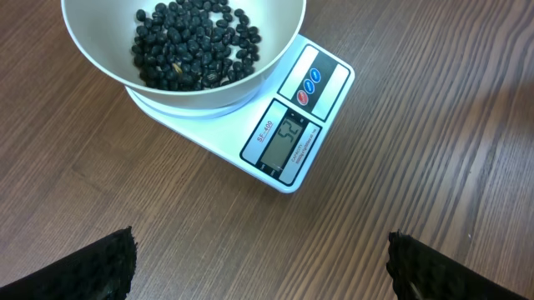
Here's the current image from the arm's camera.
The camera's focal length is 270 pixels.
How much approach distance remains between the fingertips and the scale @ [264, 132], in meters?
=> 0.16 m
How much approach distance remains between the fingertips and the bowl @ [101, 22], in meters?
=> 0.16 m
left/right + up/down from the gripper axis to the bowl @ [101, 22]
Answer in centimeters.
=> left 13 cm; up 7 cm
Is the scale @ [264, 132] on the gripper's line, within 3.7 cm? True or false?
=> true
